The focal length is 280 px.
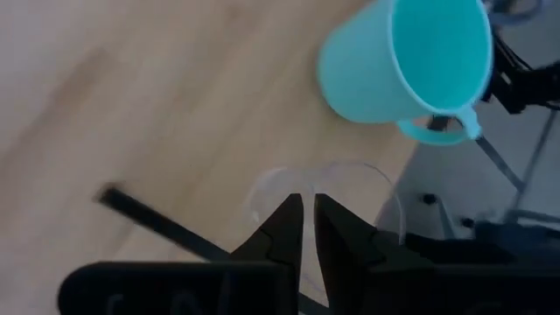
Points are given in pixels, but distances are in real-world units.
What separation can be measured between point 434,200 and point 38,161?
1.91m

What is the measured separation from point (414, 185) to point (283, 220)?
1791 mm

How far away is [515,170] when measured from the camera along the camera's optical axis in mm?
2117

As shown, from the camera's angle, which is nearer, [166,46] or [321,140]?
[321,140]

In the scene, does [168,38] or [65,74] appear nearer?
[65,74]

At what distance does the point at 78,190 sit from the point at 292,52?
0.887 feet

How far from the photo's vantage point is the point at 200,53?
357 millimetres

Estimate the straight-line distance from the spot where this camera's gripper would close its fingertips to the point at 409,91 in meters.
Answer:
0.11

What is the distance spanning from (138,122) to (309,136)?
8.11 inches

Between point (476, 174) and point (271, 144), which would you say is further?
point (476, 174)

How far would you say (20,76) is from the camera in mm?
284

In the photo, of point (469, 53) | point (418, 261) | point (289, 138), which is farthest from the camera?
point (289, 138)

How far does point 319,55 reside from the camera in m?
0.26

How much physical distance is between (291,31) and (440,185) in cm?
184.1

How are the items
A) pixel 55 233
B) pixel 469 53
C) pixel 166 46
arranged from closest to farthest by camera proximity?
pixel 469 53
pixel 55 233
pixel 166 46

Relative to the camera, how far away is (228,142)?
227mm

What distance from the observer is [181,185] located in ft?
0.69

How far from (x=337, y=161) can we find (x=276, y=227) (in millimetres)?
206

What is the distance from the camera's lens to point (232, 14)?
14.73 inches

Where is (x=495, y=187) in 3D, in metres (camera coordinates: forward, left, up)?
(2.029, -1.546, -0.203)

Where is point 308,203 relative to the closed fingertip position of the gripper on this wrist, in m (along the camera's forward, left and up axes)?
(0.150, -0.014, -0.021)

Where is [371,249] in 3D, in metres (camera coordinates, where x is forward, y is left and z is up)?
(0.064, -0.020, -0.020)

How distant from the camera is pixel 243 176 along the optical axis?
233 mm

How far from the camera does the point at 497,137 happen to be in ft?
6.61

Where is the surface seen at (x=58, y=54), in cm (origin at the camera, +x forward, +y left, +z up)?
(29.6, 23.6, 11.1)

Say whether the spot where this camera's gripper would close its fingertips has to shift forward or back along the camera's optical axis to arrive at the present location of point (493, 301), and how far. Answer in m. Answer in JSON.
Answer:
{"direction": "back", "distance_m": 0.074}

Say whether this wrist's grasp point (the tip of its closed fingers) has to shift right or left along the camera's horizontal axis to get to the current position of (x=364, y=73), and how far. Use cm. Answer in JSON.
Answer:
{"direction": "right", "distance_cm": 4.5}
